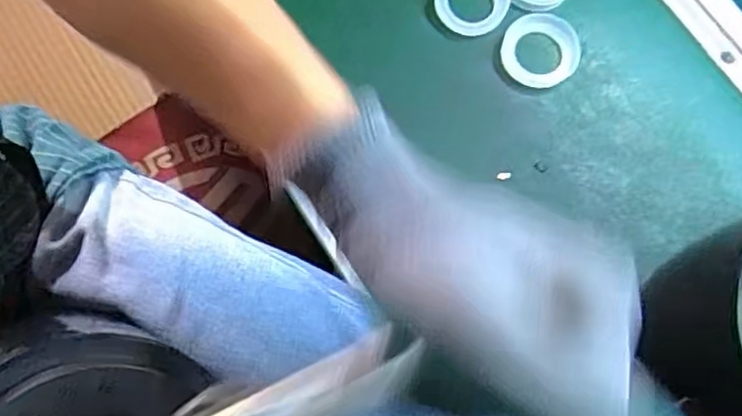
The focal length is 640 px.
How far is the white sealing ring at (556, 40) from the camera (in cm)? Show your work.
Edges: (498, 52), (581, 52)
Actual size ≈ 6.5 cm
Size in pixels = 581 - 498 = 83 px
Distance from the camera = focal length · actual size / size in pixels = 640 · 6.5 / 83 = 50.1 cm
